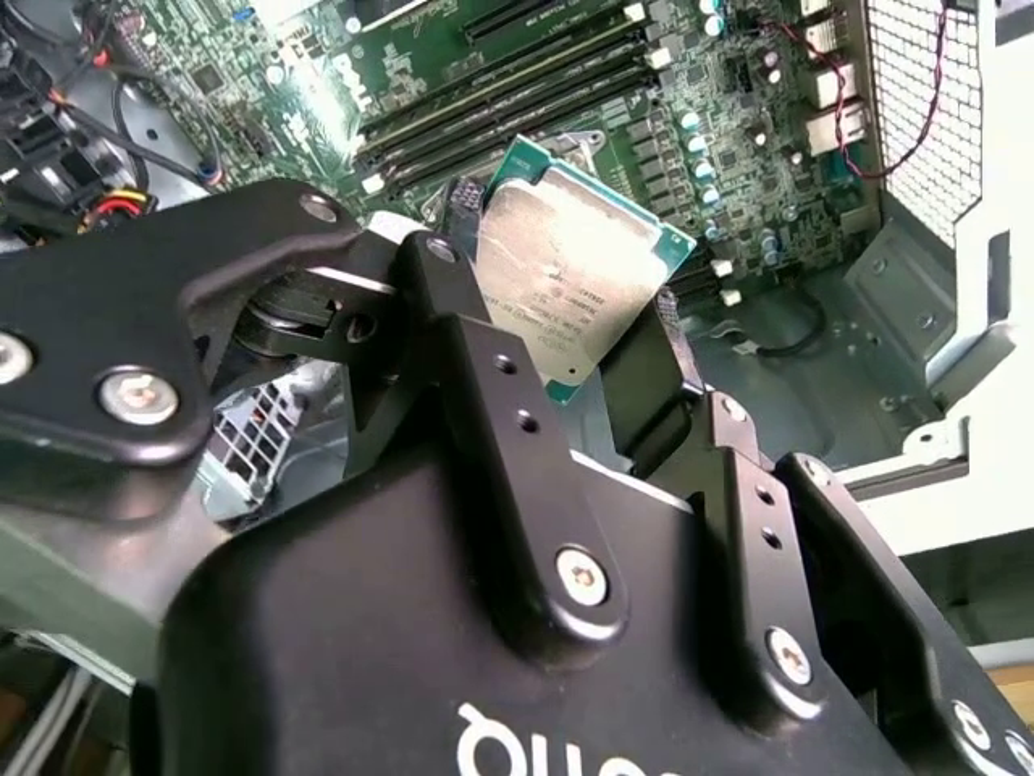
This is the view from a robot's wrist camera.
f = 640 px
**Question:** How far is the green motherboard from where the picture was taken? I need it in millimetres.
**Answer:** 304 millimeters.

